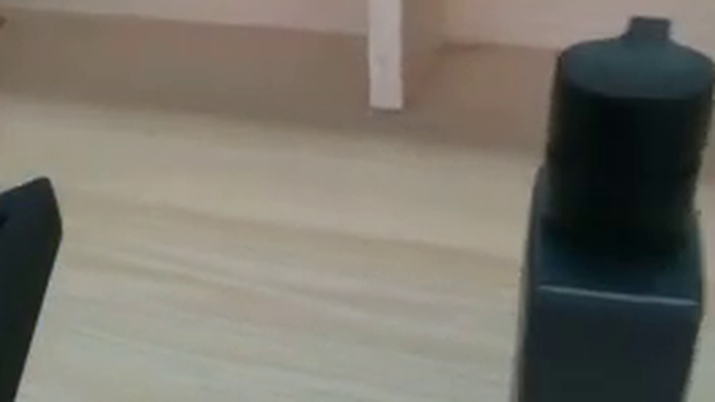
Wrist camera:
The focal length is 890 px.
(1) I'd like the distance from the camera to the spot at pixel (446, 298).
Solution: 13.0 inches
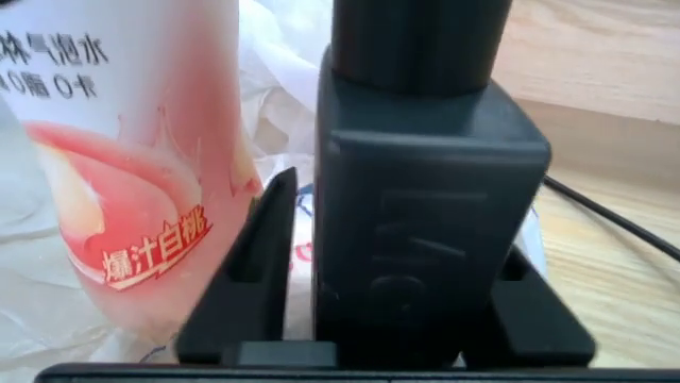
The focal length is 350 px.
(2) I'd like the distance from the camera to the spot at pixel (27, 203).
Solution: 6.4 inches
